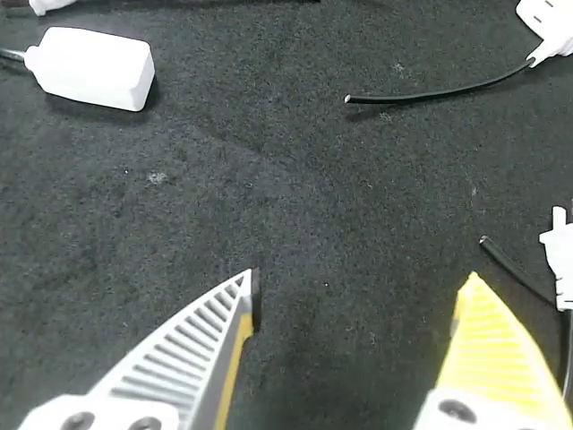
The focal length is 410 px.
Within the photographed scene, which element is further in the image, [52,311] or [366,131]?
[366,131]

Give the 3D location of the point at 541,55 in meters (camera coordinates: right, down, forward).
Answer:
(0.159, -0.093, 0.245)

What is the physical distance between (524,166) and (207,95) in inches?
6.81

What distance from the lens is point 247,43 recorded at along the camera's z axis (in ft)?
0.75

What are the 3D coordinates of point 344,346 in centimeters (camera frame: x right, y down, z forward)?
(2.7, 5.5, 16.5)

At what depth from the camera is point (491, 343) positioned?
0.09 metres

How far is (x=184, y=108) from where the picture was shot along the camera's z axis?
20.4cm

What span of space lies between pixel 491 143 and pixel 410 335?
11.9 cm

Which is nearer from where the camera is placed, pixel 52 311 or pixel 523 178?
pixel 52 311

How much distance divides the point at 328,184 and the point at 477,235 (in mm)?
76

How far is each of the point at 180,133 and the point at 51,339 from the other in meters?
0.10

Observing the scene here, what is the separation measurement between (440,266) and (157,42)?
0.18m

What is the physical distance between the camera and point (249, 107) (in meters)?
0.21

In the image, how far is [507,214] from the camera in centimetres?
20.4

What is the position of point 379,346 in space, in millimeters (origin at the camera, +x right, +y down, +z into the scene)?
(42, 56, 167)

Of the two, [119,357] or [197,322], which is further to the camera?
[119,357]

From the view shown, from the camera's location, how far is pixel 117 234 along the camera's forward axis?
0.17 m

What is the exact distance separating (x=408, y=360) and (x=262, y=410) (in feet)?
0.20

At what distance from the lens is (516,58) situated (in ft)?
0.84

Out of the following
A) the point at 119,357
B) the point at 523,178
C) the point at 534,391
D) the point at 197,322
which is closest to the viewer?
the point at 534,391

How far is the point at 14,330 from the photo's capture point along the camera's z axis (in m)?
0.15

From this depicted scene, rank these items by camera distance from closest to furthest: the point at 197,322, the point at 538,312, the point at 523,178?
the point at 197,322 < the point at 538,312 < the point at 523,178

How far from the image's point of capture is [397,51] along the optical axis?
24.4cm
